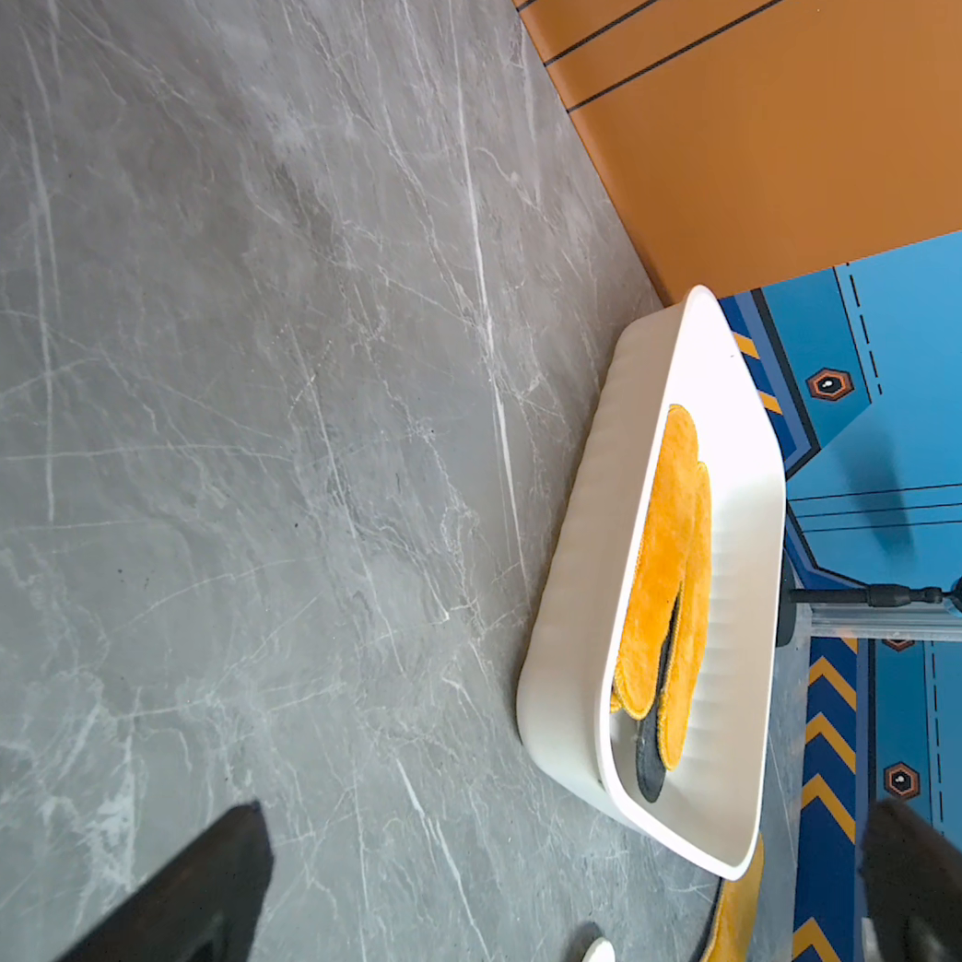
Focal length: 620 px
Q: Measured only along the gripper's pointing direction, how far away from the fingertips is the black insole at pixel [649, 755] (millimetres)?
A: The black insole at pixel [649, 755]: 239 mm.
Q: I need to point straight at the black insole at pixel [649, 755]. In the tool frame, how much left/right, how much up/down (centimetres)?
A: To line the gripper up with the black insole at pixel [649, 755] in its own frame, it should move 5 cm to the right and 26 cm down.
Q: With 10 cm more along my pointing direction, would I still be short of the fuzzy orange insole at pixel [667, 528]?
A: Yes.
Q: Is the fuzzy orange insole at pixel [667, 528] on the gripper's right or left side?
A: Looks like right.
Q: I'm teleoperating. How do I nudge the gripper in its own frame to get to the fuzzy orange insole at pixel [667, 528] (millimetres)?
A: In the end effector's own frame, reaching the fuzzy orange insole at pixel [667, 528] takes a move of 66 mm to the right, 129 mm down and 308 mm forward.
